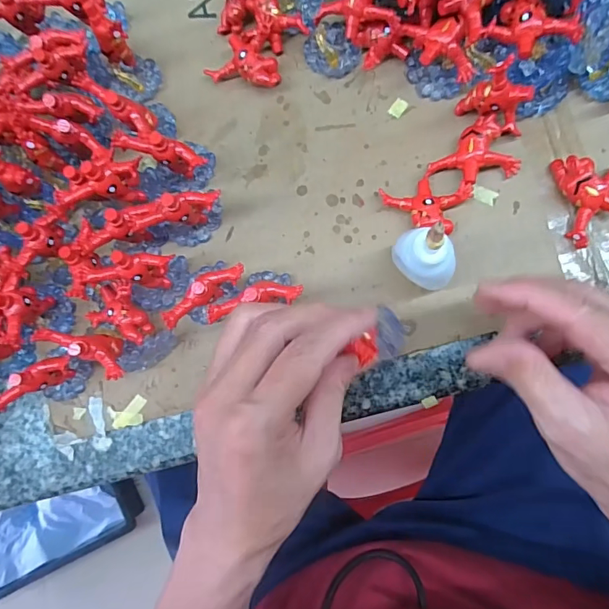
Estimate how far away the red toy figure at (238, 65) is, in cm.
28.7
